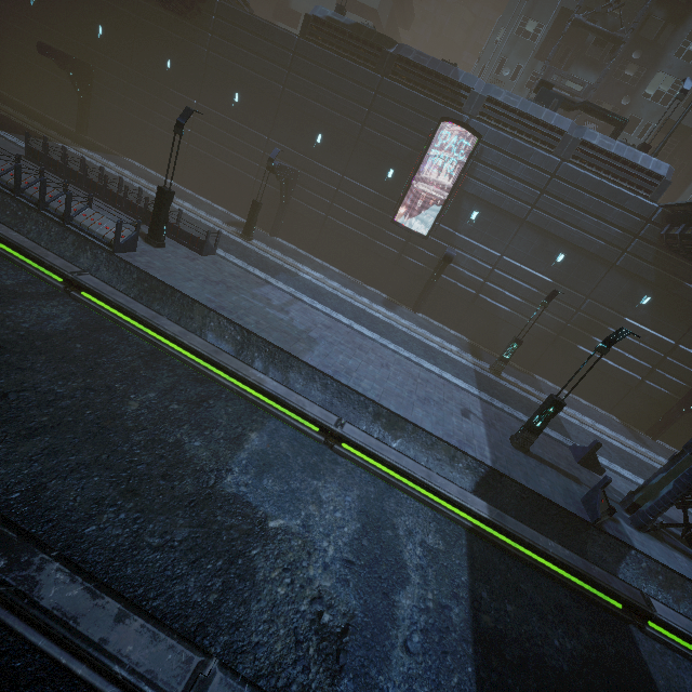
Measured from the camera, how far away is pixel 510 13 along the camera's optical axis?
3172cm

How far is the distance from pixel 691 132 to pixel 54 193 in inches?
1786

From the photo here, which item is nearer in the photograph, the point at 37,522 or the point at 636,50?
the point at 37,522

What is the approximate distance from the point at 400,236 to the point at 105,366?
64.7 ft

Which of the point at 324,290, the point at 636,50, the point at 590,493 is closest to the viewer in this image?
the point at 590,493

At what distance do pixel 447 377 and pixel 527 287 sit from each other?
10787mm

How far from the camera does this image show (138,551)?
621cm

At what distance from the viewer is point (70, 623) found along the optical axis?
15.0ft

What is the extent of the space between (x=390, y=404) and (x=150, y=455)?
745cm

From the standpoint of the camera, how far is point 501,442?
13383mm

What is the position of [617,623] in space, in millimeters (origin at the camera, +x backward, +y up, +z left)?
(-9617, -7709, -7559)

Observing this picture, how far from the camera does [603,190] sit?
20156 mm

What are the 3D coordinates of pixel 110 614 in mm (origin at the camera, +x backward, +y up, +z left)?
(-4801, -3728, 3263)

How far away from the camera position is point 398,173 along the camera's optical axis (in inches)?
903

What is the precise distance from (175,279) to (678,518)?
22.7m

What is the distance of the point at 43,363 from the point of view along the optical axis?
878 centimetres

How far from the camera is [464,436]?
12.6 meters

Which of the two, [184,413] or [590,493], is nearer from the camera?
[184,413]

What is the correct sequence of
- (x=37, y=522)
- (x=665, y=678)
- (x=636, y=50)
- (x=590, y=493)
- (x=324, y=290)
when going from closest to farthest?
(x=37, y=522)
(x=665, y=678)
(x=590, y=493)
(x=324, y=290)
(x=636, y=50)

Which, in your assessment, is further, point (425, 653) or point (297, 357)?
point (297, 357)

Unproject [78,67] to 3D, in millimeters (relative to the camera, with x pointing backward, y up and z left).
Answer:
(-25047, 20155, 19372)

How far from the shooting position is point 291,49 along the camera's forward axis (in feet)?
72.6

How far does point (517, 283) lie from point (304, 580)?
21915 mm
